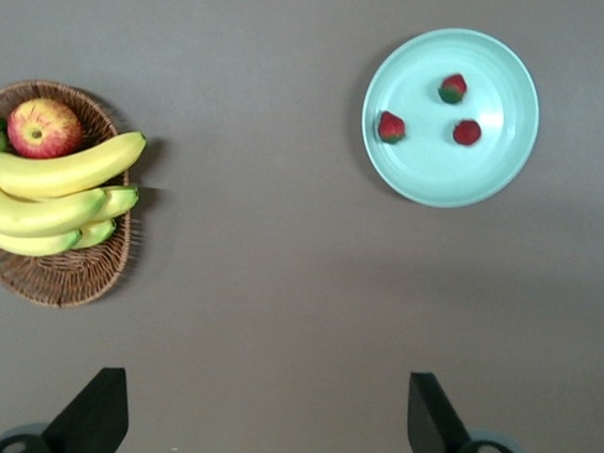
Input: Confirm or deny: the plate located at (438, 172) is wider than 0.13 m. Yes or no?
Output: yes
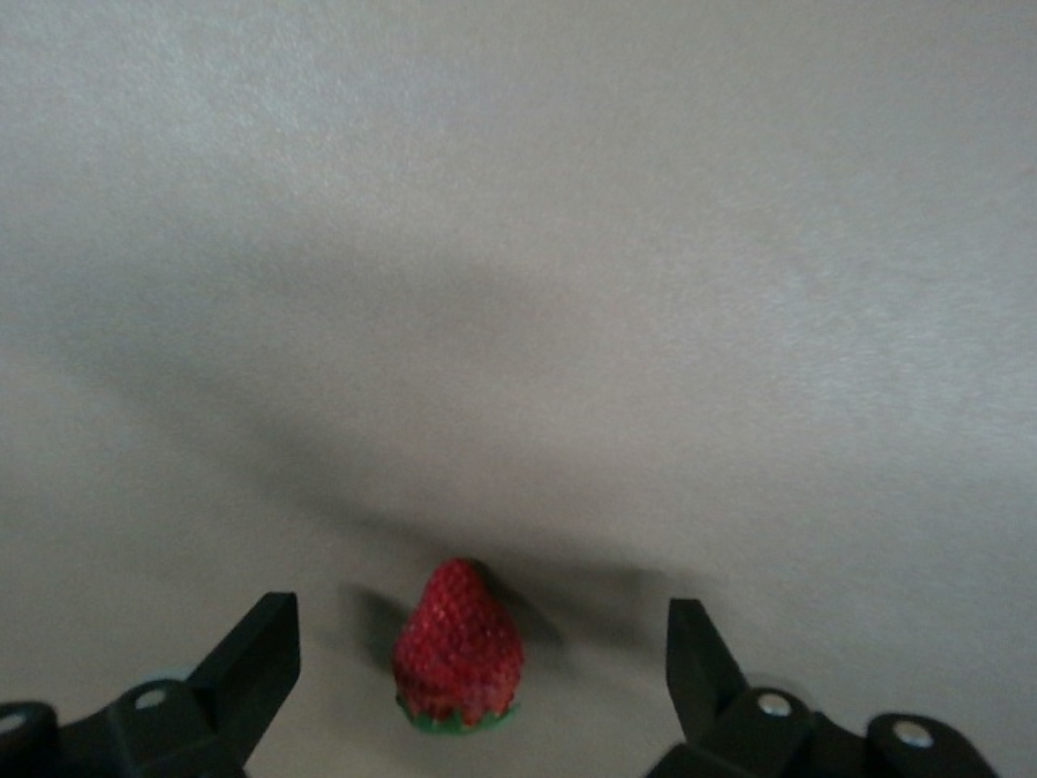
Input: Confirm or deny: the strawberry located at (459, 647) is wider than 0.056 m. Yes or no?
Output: no
